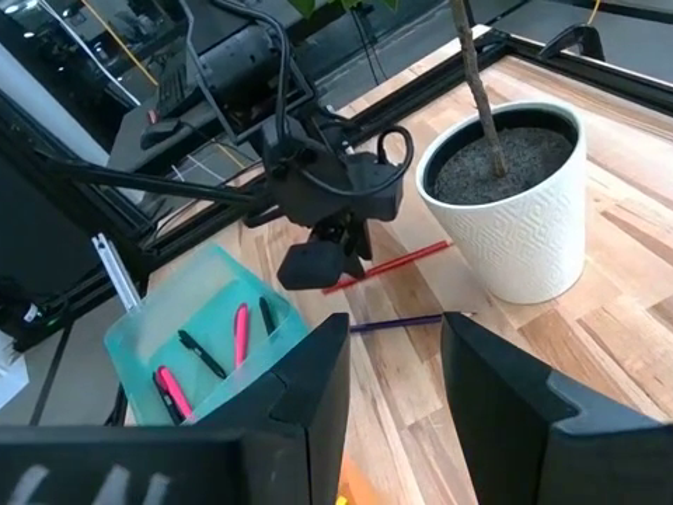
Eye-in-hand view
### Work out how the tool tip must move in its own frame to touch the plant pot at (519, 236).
10.9 centimeters to the right, 5.1 centimeters down and 22.4 centimeters forward.

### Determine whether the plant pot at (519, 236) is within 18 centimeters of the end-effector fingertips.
No.

